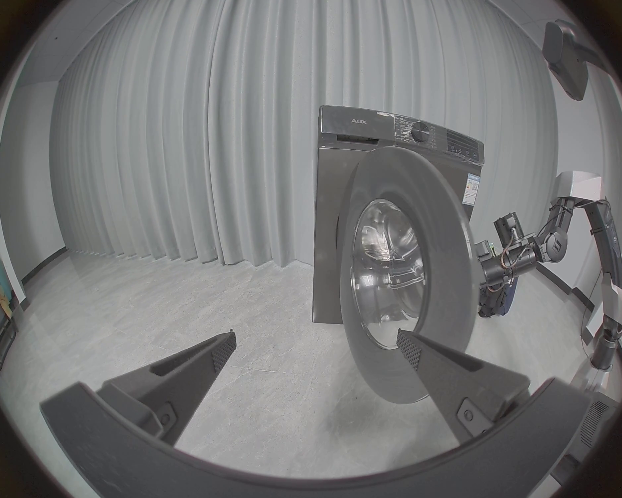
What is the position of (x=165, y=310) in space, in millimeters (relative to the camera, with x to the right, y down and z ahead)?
(-803, 340, 750)

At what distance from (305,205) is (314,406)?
97.2cm

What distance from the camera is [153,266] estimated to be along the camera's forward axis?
1112 millimetres

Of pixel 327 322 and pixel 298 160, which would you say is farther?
pixel 298 160

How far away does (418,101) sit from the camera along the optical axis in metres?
0.73

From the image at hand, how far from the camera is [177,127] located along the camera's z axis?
768 millimetres

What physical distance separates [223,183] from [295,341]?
95.7cm

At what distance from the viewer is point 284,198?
1030mm

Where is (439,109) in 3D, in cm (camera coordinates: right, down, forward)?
(78.1, -85.3, 70.6)

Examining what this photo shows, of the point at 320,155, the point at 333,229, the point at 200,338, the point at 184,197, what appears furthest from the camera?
the point at 184,197

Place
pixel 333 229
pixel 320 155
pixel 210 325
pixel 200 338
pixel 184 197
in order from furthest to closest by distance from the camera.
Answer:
1. pixel 184 197
2. pixel 210 325
3. pixel 200 338
4. pixel 333 229
5. pixel 320 155

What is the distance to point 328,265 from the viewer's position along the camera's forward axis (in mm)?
606

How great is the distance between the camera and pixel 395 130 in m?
0.40

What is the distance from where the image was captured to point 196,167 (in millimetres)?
907

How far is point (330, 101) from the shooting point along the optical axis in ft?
2.55

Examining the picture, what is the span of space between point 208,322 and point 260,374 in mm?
377

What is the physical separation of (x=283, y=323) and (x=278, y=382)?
0.937ft

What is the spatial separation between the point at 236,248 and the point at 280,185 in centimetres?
54.1

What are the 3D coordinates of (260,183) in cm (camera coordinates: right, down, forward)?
(-31.1, -40.1, 100.6)

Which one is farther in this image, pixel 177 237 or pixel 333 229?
pixel 177 237

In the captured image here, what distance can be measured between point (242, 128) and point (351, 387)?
130.4cm

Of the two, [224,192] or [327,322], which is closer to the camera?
[327,322]

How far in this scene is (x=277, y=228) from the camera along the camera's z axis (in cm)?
108.2
